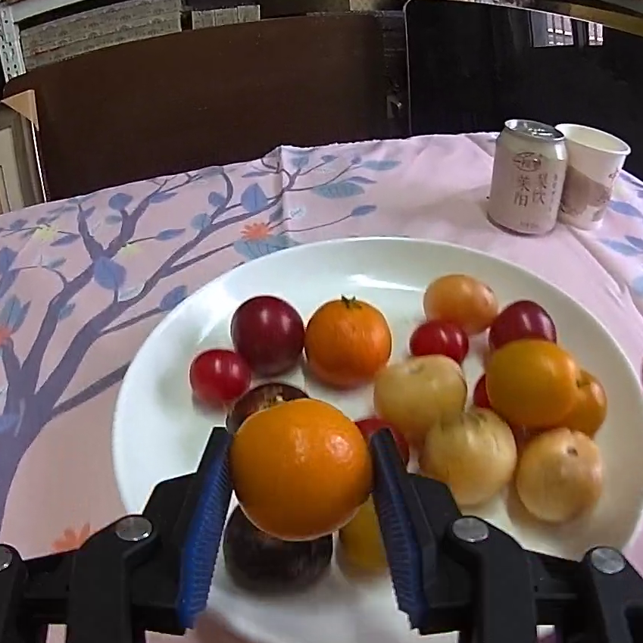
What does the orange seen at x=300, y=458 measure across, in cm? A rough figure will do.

Roughly 3 centimetres

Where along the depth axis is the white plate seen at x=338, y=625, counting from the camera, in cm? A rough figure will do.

Roughly 14 centimetres

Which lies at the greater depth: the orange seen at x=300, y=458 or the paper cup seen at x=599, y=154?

The paper cup

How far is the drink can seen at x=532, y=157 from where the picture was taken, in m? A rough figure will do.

Roughly 0.32 metres

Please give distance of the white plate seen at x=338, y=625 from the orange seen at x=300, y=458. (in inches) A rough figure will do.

Roughly 3 inches

